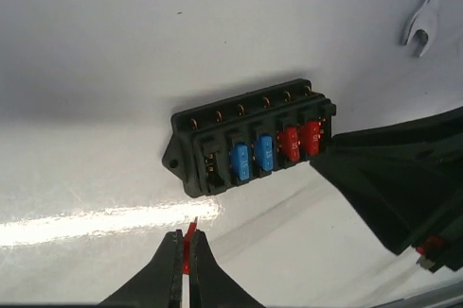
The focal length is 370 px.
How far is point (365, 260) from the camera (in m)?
0.338
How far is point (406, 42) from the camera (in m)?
0.261
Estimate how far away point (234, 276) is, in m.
0.278
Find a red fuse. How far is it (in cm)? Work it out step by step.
Location: (288, 137)
Opposite edges: (287, 128), (292, 160)
Size in pixels = sqrt((292 - 287)^2 + (160 - 128)^2) = 32 px
Physical size ≈ 2.0 cm
Depth = focal length * physical size / size in pixels = 370 * 2.0 / 32 = 23.1 cm
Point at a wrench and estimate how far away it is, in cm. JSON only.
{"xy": [423, 24], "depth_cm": 26.0}
